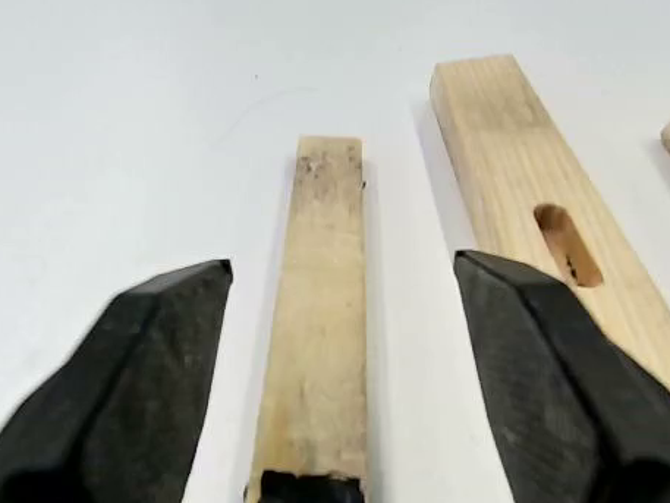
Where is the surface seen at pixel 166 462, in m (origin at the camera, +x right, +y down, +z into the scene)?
(-0.026, 0.033, 0.068)

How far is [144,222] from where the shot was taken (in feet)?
0.601

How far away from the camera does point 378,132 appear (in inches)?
9.18

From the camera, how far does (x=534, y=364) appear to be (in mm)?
65

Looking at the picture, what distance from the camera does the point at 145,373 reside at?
63mm

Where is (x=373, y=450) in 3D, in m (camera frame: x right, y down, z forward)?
(0.011, 0.058, 0.130)

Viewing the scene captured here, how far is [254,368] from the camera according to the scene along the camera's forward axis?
0.144 metres

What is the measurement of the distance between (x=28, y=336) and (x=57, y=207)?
63mm

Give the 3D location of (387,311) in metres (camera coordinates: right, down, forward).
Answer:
(0.019, 0.022, 0.162)

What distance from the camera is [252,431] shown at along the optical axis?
13.1 centimetres

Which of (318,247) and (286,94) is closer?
(318,247)

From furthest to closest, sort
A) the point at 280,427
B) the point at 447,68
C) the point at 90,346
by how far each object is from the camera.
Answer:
the point at 447,68, the point at 280,427, the point at 90,346

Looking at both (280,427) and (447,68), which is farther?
(447,68)

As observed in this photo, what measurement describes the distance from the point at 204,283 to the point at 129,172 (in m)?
0.141

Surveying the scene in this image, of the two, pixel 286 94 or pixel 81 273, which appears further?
pixel 286 94

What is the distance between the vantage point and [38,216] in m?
0.182

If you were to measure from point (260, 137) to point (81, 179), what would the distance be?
0.085m

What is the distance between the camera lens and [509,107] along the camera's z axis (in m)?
0.216

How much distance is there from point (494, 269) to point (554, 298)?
0.044 feet

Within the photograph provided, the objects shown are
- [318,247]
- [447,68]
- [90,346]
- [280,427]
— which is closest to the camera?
[90,346]

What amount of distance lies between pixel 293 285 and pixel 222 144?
0.103 meters

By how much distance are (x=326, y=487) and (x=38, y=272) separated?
0.134m

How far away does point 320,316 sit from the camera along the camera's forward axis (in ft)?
0.458
